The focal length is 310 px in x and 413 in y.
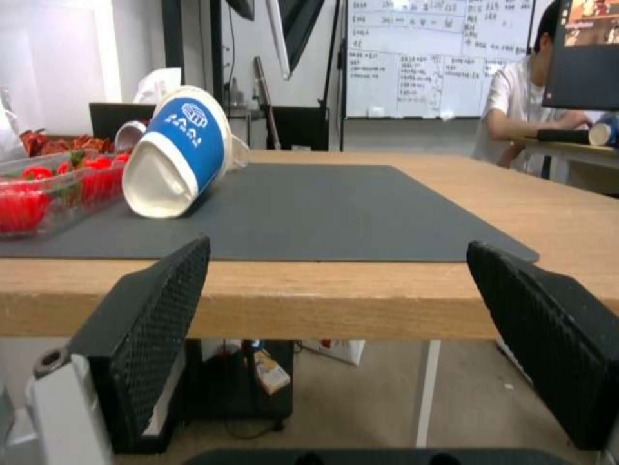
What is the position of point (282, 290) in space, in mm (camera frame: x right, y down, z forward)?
(-16, 23, 170)

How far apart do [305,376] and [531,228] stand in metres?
1.169

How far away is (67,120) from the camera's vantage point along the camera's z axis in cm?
74.4

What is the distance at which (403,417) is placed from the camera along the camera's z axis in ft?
3.809

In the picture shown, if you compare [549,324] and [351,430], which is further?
[351,430]

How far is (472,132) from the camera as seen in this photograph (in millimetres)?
2839

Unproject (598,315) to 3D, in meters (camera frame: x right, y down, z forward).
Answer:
(0.072, 0.015, 0.078)

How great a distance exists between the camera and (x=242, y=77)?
256.9 centimetres

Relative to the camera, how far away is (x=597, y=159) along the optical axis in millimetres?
1015

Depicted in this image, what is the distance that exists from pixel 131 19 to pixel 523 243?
933mm

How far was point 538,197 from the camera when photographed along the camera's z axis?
0.379 meters

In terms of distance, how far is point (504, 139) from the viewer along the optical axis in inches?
56.68

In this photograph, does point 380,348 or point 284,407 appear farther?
point 380,348

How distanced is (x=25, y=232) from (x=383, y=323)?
0.255 m

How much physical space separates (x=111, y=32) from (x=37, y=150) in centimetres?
39.1

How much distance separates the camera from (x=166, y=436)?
101.5cm

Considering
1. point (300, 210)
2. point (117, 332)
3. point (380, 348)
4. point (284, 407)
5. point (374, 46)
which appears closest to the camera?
point (117, 332)

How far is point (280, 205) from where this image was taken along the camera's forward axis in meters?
0.325

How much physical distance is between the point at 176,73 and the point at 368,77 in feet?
6.608

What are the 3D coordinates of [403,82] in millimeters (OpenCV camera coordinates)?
(729, -892, 2485)

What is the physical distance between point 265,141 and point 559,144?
2.105 m

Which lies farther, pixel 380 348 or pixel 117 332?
pixel 380 348

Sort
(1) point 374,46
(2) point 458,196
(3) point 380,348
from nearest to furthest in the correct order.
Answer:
(2) point 458,196
(3) point 380,348
(1) point 374,46
